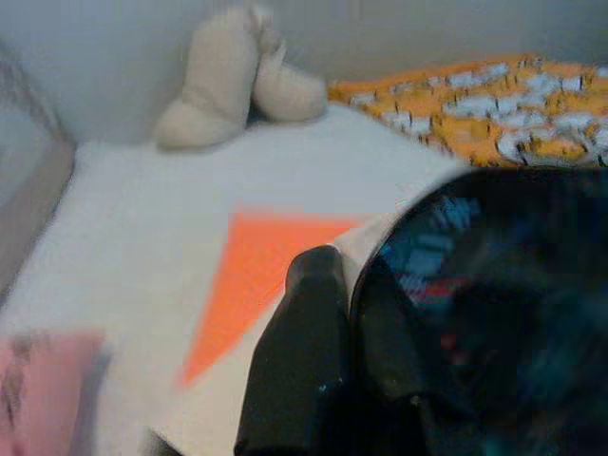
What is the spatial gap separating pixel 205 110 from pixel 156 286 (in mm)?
540

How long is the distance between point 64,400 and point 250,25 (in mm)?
858

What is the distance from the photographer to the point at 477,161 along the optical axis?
0.714 m

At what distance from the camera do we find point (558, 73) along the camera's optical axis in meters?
1.108

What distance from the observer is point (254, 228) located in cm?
60.3

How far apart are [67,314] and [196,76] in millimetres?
646

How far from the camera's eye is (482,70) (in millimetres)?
1210

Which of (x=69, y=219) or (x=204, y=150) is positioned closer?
(x=69, y=219)

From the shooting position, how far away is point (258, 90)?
966 millimetres

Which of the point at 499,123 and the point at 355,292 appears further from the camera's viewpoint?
the point at 499,123

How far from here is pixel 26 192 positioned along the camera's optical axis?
67.1 cm

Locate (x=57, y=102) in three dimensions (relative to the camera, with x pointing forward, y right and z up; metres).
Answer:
(0.945, -0.615, 0.308)

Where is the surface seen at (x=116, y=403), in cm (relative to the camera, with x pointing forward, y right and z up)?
(35.5, -17.7, -16.1)

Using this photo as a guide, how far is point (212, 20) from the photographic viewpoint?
0.906 meters

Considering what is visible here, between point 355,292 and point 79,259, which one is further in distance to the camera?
point 79,259

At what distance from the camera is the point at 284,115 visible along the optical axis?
98.7 cm

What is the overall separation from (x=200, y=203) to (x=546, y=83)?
0.973 metres

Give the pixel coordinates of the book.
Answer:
(494, 286)
